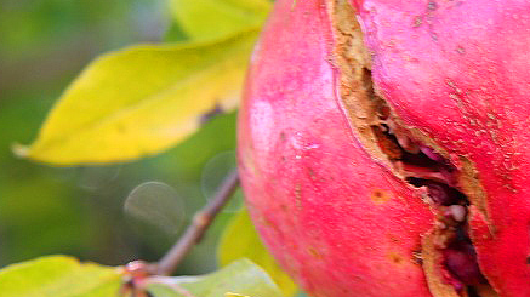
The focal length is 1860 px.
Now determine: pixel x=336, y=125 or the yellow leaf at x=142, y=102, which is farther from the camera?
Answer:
That's the yellow leaf at x=142, y=102.
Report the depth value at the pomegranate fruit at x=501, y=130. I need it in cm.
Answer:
About 27.0 centimetres from the camera.
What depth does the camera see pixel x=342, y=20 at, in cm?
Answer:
Its depth is about 28.3 centimetres.
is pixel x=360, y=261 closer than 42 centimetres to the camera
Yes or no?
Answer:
yes
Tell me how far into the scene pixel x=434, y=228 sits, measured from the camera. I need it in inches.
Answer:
Estimated at 10.7 inches.
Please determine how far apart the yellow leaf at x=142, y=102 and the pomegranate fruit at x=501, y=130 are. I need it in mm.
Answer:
~93 millimetres
